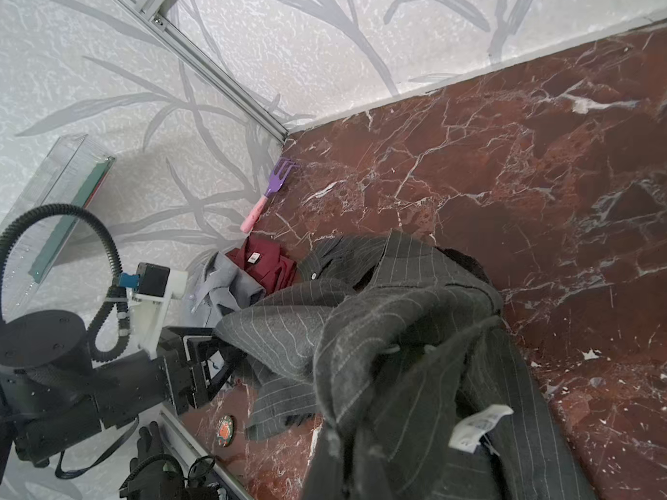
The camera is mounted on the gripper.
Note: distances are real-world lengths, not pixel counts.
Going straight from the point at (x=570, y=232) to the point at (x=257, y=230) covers 25.4 inches.
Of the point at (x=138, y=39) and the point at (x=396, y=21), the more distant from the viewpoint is the point at (x=138, y=39).
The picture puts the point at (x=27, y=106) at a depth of 23.6 inches.
